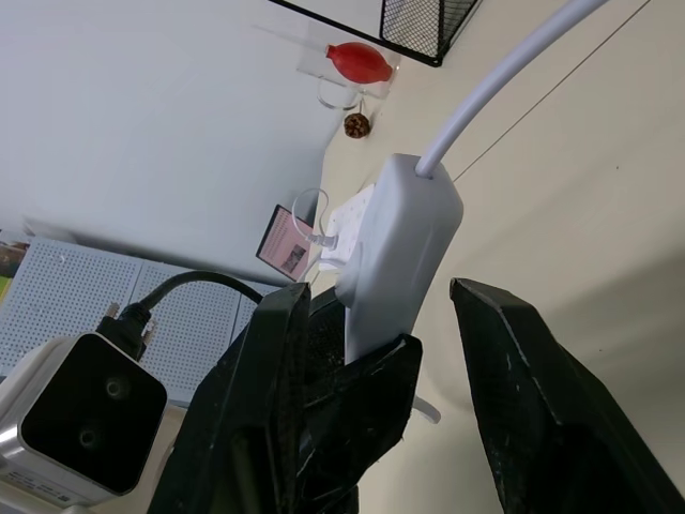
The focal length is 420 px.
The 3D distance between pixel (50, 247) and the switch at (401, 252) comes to 1341 millimeters.
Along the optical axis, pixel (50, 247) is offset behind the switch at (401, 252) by 1074 millimeters.
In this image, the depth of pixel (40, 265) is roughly 1138 millimeters.
